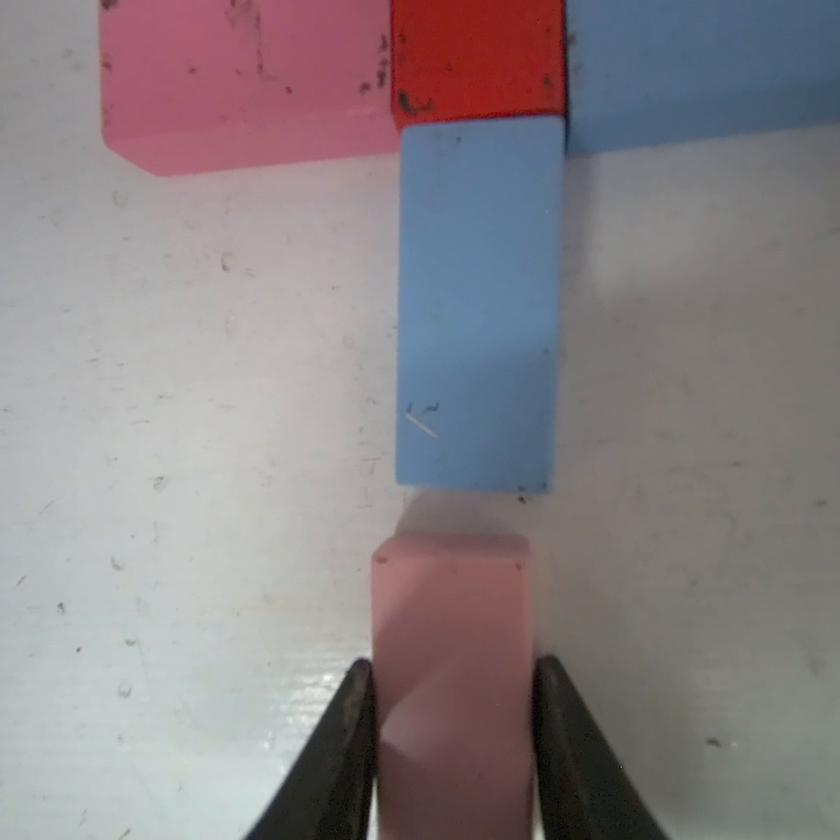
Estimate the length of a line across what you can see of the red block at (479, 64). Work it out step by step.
True span ≈ 3.0 cm
Opposite edges: (391, 64), (565, 64)
Span in pixels = 565 - 391 = 174 px
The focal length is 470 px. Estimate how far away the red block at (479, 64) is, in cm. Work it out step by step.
Depth = focal length × true span / span in pixels = 470 × 3.0 / 174 = 8.1 cm
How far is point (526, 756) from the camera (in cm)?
8.2
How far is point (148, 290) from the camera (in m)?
0.109
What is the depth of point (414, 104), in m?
0.083
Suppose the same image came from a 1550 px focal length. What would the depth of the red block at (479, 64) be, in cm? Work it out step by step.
Depth = focal length × true span / span in pixels = 1550 × 3.0 / 174 = 26.7 cm
